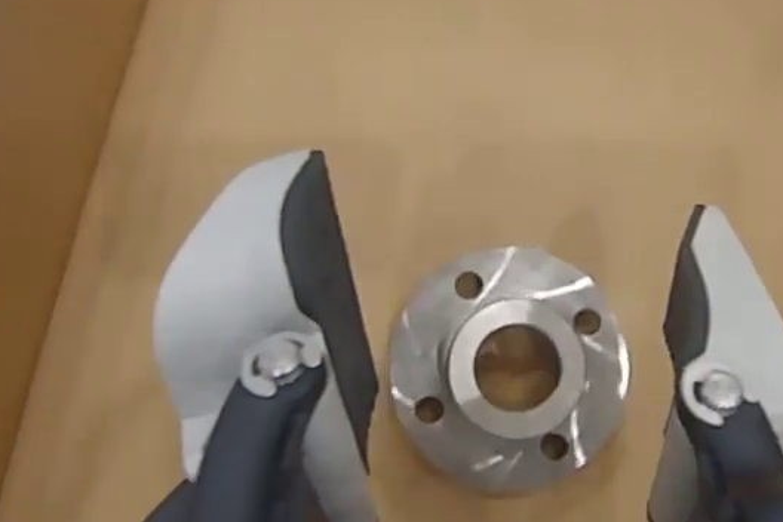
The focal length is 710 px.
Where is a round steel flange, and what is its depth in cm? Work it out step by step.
Pixel: (510, 364)
Edge pixels: (451, 266), (564, 473)
Apparent size = sqrt((564 - 451)^2 + (473 - 266)^2) = 236 px
Real size: about 5.5 cm
Depth = focal length * real size / apparent size = 710 * 5.5 / 236 = 16.5 cm
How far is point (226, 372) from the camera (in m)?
0.098
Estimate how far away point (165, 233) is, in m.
0.172
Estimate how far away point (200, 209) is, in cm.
17.3
